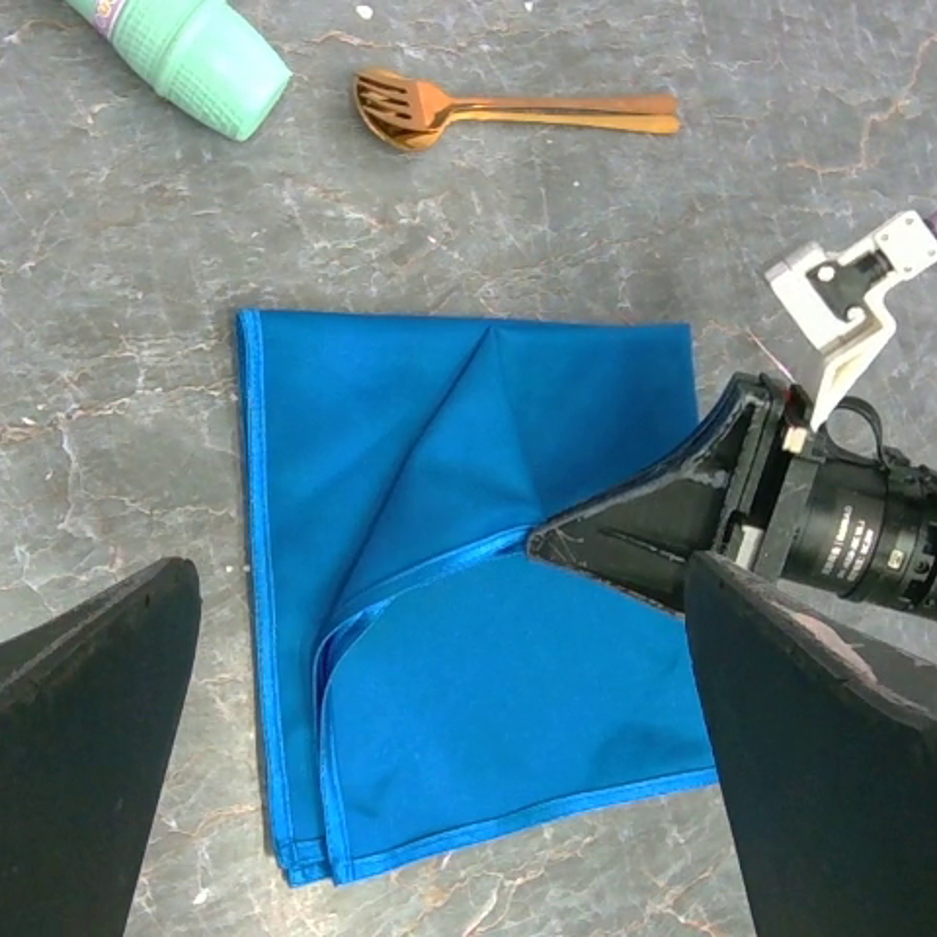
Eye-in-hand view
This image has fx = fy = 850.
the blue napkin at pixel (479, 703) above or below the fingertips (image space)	Below
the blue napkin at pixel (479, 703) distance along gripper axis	8.7 centimetres
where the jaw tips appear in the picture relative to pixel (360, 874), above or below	Above
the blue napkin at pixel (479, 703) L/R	Right
